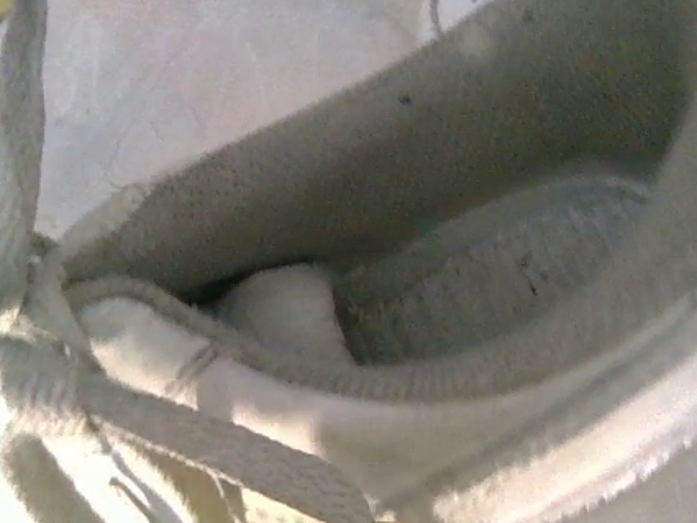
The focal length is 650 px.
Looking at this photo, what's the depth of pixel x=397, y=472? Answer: 92 mm
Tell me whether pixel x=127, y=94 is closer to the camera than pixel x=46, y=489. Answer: no
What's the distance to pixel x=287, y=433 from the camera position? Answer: 88 mm
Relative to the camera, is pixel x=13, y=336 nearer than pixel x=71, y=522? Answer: yes
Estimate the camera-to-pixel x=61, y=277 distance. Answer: 92 mm
